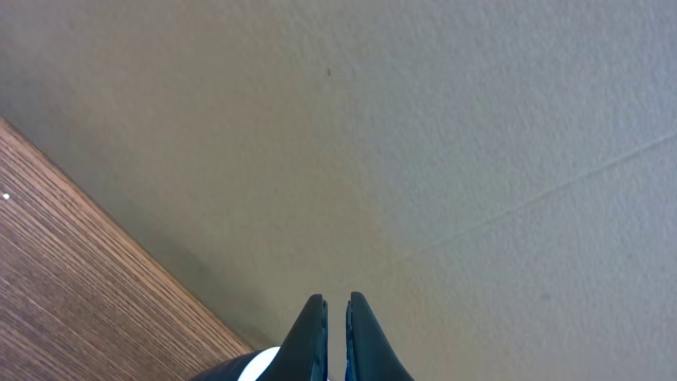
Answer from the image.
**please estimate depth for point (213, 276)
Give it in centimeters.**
26.0 centimeters

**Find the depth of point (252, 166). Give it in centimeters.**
22.3 centimeters

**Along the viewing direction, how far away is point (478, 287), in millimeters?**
247 millimeters

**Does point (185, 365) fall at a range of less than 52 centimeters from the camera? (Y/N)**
Y

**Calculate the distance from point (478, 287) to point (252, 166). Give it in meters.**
0.181 meters

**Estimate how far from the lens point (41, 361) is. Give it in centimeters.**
15.6 centimeters

